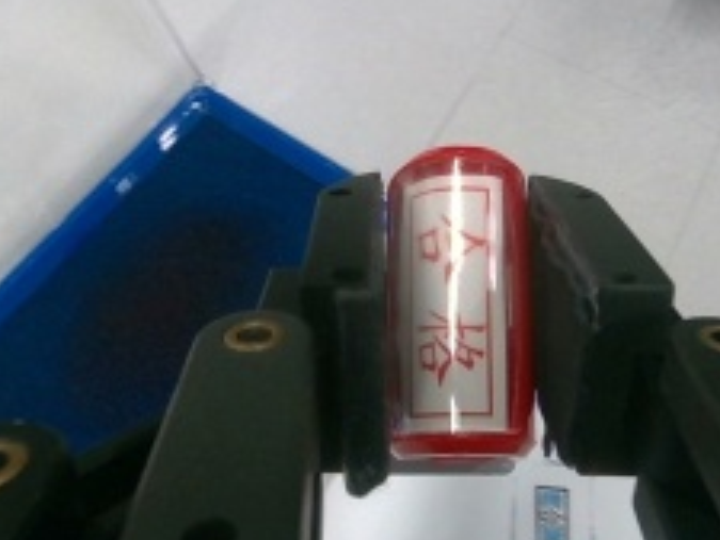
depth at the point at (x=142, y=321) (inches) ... 8.1
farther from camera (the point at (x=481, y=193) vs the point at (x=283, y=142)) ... point at (x=283, y=142)
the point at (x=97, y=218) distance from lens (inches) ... 8.7
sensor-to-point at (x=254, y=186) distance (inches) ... 8.9
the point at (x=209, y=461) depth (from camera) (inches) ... 2.4
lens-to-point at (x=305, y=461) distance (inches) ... 2.4
